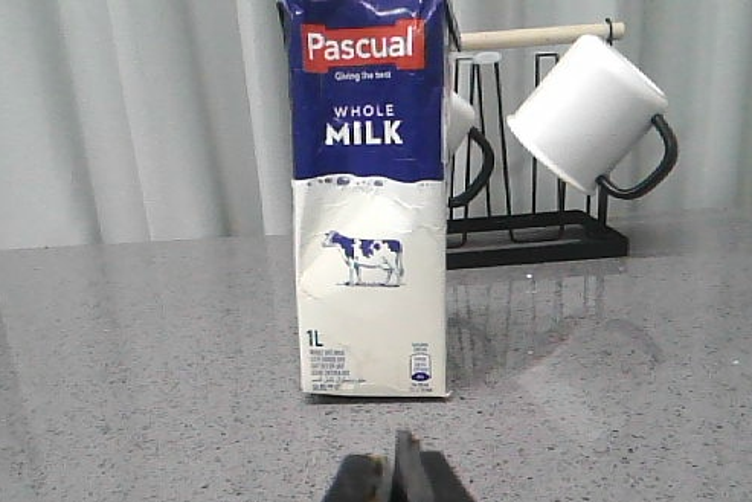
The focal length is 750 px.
Input: How wide is the cup at (595, 106), so I know how far to open the claw? Measure in cm. Format: JSON
Output: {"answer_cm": 11.7}
Input: How far away does the cup at (595, 106) sit from the point where this was shot? Measure in cm. Format: JSON
Output: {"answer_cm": 54.7}
Input: Estimate the distance from the camera to the handle at (670, 156). Measure in cm. Format: JSON
Output: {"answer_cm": 56.0}
